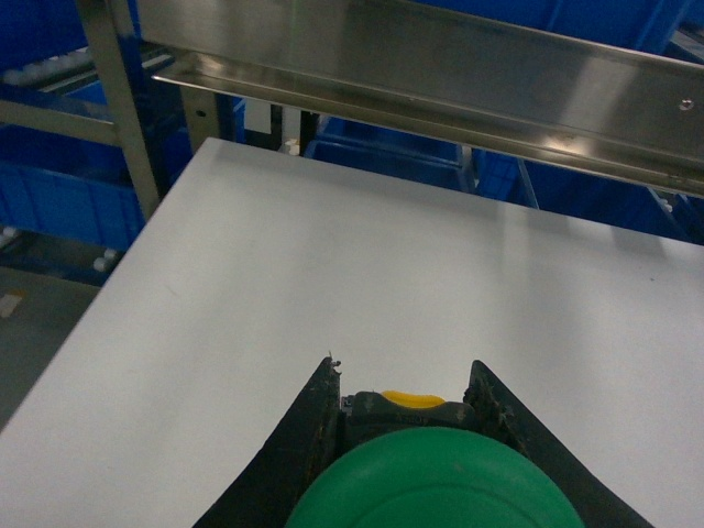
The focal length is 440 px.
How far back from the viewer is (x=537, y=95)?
36.0cm

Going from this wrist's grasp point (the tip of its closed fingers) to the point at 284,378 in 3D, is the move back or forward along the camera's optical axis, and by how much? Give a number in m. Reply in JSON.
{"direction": "forward", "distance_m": 0.226}

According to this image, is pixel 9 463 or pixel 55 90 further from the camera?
pixel 55 90

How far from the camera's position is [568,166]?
40.2 centimetres

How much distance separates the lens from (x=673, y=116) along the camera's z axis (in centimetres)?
35.6

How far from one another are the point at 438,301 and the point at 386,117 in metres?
0.174

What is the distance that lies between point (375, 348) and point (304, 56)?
9.93 inches

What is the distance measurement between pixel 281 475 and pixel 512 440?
0.037 metres

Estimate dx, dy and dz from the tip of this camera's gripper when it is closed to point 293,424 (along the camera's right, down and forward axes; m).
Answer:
(-0.020, 0.002, -0.027)

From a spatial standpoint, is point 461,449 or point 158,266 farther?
point 158,266

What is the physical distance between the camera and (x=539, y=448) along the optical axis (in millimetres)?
69

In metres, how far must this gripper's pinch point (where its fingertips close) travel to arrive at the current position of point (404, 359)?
0.257

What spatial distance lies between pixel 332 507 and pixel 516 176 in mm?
1244

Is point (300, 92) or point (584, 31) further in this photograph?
point (300, 92)

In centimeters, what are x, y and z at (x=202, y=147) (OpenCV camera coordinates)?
(-17.4, -13.9, 48.2)

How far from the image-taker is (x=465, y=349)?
0.366m

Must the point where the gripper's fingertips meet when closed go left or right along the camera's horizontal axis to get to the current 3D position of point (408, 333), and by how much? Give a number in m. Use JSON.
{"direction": "right", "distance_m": 0.031}

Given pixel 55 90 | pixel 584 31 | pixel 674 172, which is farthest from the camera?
pixel 55 90

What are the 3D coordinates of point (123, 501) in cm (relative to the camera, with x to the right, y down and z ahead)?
(-14.3, 13.7, 26.3)

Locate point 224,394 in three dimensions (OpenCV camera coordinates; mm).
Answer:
(-97, 86, 314)

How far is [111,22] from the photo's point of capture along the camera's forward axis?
0.481m

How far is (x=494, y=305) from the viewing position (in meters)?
0.399

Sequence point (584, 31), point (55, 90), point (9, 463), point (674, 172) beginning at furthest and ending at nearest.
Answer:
point (55, 90) → point (674, 172) → point (584, 31) → point (9, 463)

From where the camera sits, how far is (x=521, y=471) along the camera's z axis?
0.215 ft

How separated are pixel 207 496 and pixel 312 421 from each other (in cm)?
24.2

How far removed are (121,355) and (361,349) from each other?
179 mm

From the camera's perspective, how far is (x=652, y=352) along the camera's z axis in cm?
39.0
